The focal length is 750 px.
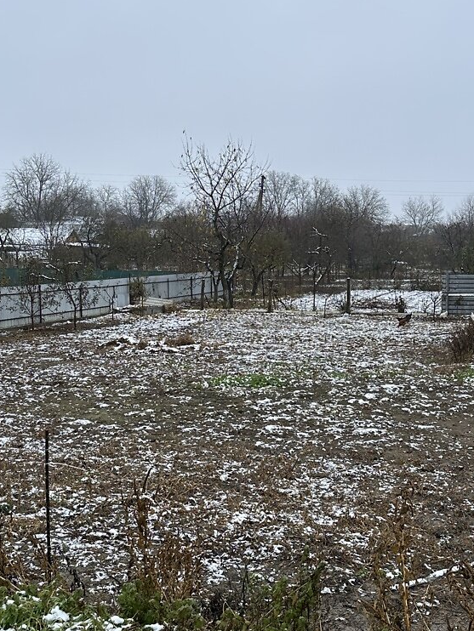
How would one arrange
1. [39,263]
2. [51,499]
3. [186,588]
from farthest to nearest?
[39,263] → [51,499] → [186,588]

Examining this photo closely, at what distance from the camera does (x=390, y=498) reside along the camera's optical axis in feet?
23.4

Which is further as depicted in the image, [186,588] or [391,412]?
[391,412]

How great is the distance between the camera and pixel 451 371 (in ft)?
47.2

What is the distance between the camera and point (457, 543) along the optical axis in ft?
20.1

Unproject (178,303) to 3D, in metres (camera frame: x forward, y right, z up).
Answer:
(30.80, -2.41, 0.47)

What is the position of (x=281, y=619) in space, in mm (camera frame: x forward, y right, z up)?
(4340, 257, -1781)

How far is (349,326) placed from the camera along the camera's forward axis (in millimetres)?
23334

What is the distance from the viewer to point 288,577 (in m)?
5.44

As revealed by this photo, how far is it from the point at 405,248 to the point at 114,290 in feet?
106

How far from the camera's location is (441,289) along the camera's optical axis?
36.2m

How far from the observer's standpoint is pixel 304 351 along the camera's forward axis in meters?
17.1

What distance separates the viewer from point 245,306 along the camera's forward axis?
30289mm

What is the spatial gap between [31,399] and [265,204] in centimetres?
3722

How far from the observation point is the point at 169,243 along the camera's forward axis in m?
40.8

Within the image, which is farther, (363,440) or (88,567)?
(363,440)

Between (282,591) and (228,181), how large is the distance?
95.0 ft

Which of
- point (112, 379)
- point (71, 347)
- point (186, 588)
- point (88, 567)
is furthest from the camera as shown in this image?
point (71, 347)

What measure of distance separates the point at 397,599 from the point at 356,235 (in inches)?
2095

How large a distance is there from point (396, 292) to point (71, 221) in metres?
25.0

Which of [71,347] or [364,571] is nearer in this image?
[364,571]

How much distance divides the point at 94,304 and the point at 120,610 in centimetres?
2081

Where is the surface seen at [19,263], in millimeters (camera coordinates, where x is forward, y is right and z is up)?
(25755, -7475, 1770)
